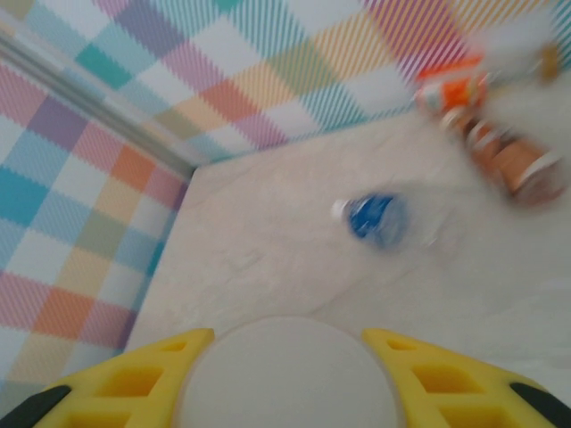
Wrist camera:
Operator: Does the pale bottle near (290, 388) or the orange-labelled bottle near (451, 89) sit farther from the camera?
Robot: orange-labelled bottle
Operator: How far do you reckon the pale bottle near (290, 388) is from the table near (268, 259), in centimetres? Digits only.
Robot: 51.7
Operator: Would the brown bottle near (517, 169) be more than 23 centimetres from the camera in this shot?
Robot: Yes.
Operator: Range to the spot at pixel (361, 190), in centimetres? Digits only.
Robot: 52.1
